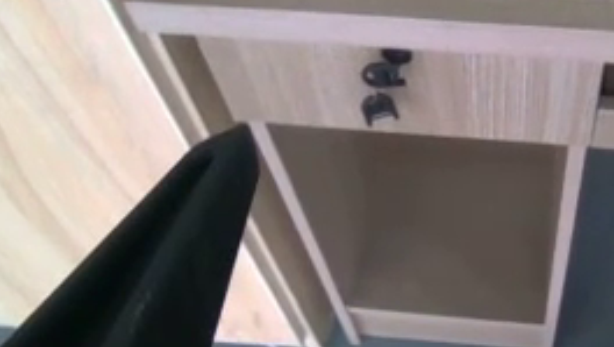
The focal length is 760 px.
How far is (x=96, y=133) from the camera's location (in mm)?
685

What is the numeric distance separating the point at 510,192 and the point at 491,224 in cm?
5.9

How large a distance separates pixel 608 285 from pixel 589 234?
3.60 inches

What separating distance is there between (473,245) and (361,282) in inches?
6.24

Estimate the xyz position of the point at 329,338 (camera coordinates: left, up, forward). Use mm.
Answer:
(-35, -236, 1104)

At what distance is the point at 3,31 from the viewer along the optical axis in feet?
1.96

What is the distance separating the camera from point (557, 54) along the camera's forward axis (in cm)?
47.4

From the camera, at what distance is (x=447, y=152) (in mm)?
1107

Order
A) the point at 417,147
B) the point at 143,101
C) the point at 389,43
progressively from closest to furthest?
1. the point at 389,43
2. the point at 143,101
3. the point at 417,147

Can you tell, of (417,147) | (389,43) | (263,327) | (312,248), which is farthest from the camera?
(417,147)

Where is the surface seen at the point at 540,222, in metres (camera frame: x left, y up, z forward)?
(-0.323, -0.069, 1.023)

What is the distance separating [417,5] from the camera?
490mm

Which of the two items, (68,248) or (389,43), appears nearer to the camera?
(389,43)

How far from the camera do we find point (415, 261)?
102.9cm

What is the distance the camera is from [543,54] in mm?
477

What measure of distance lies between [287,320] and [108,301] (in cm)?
88.3

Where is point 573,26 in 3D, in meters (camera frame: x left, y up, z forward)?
(-0.166, 0.092, 0.458)

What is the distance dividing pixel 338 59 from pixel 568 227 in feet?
1.03

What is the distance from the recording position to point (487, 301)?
981mm

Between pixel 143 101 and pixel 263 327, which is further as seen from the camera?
pixel 263 327

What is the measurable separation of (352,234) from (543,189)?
0.930ft

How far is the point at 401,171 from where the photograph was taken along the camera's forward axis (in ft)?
3.62

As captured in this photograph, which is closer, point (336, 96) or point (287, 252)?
point (336, 96)
